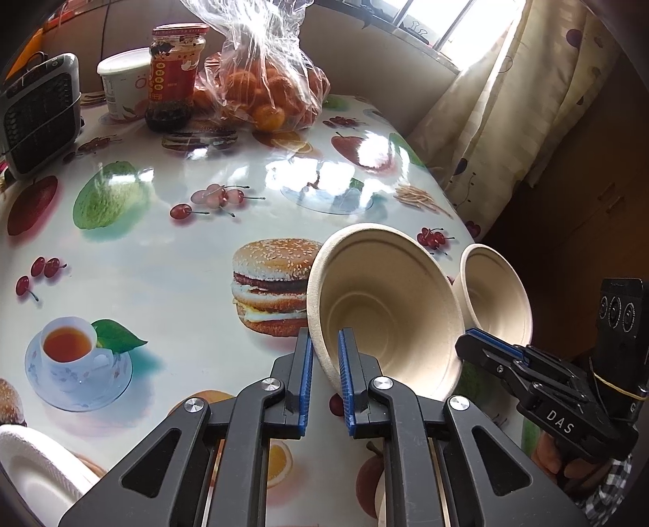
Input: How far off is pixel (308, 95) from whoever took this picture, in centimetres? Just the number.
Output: 27.1
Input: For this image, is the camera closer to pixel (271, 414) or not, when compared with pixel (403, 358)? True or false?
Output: True
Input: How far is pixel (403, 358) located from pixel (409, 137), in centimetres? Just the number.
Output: 65.9
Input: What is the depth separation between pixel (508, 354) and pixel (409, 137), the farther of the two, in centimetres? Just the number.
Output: 48.6
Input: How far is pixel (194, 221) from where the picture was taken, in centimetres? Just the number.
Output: 18.3
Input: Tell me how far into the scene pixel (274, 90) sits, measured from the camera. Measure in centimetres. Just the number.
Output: 24.2
